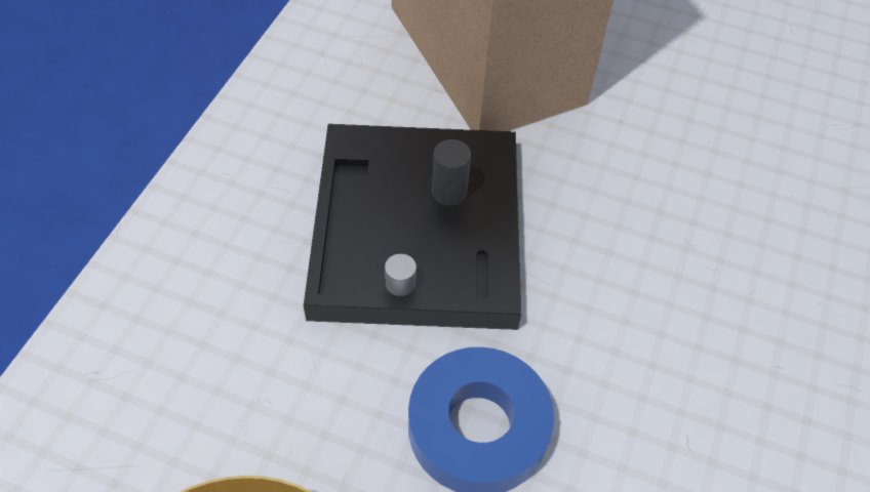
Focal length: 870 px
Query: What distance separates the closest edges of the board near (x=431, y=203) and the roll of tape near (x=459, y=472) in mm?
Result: 21 millimetres
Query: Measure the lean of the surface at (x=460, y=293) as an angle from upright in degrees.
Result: 90°
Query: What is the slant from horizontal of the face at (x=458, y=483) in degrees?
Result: 89°
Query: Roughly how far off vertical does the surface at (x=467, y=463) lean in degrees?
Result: 90°
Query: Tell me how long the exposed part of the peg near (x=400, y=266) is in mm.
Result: 16 millimetres
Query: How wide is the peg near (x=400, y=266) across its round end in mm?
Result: 16 millimetres
